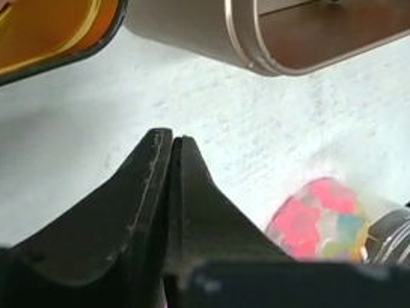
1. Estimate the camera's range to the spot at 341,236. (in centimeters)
approx. 27.3 centimeters
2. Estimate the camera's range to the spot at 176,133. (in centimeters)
approx. 21.4 centimeters
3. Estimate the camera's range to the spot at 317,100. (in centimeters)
approx. 26.5 centimeters
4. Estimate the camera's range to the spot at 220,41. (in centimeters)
approx. 15.0 centimeters
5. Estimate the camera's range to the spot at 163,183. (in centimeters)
approx. 10.8 centimeters
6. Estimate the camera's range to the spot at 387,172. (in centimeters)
approx. 33.1 centimeters
